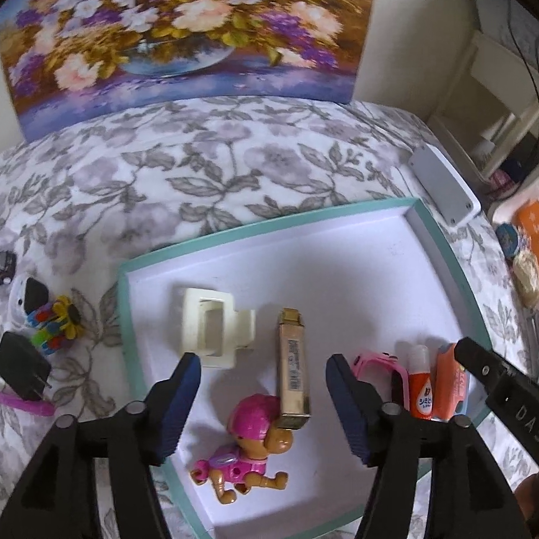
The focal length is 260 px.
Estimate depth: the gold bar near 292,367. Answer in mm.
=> 138mm or so.
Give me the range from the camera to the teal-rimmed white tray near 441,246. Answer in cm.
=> The teal-rimmed white tray near 441,246 sits about 21.3cm away.
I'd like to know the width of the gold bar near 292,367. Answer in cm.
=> About 1.6cm across.
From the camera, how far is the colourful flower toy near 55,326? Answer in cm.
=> I'd estimate 14.4cm.
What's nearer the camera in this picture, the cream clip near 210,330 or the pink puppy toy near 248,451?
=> The pink puppy toy is closer.
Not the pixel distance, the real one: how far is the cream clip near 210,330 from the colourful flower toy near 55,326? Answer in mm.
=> Best guess: 120mm.
